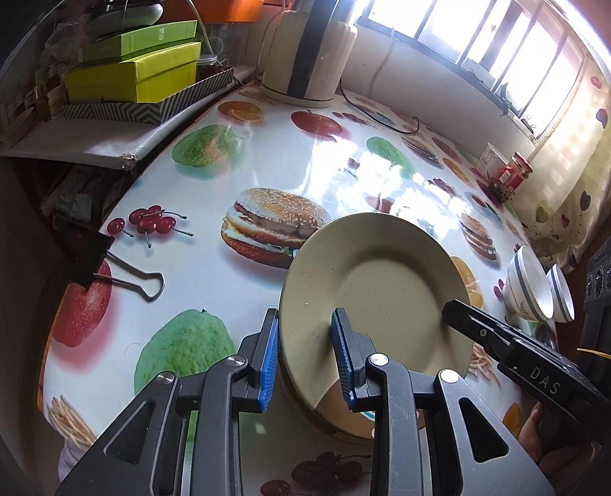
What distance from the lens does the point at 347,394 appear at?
0.237 ft

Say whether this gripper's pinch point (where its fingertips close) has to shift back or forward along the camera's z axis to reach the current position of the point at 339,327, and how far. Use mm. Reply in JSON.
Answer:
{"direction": "back", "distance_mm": 27}

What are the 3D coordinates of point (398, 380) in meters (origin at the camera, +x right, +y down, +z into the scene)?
(0.031, 0.041, 0.065)

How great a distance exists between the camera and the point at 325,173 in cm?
25.6

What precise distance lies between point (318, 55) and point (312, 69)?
0.03m

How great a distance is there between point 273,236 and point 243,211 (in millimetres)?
36

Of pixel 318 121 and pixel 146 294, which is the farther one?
pixel 318 121

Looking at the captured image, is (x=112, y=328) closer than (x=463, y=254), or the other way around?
(x=112, y=328)

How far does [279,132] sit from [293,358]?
28.0 cm

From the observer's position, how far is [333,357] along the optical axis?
114 millimetres

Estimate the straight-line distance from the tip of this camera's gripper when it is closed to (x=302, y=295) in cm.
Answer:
1.7

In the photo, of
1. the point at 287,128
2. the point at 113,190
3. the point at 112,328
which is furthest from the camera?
the point at 113,190

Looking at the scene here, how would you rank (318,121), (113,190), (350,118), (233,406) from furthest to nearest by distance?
(113,190), (350,118), (318,121), (233,406)

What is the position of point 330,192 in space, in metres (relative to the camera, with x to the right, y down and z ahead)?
(0.028, -0.067, 0.241)

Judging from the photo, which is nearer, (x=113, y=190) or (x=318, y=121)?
(x=318, y=121)

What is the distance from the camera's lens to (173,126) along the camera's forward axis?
0.27 metres

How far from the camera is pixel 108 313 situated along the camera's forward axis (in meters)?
0.12

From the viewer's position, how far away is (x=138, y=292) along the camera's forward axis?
13.9 cm

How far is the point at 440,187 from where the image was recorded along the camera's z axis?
1.090 feet

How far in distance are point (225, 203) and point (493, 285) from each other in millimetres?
352

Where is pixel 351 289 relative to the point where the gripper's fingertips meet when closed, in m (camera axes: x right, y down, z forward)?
(0.029, -0.014, 0.009)

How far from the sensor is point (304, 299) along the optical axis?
0.12m

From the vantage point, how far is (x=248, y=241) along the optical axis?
185 mm

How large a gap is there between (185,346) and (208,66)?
18.41 inches

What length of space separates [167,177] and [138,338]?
0.16 m

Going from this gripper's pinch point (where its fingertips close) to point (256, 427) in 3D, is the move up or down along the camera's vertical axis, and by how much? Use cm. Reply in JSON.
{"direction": "down", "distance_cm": 7.3}

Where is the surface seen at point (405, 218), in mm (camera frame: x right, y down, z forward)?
(120, -45, 256)
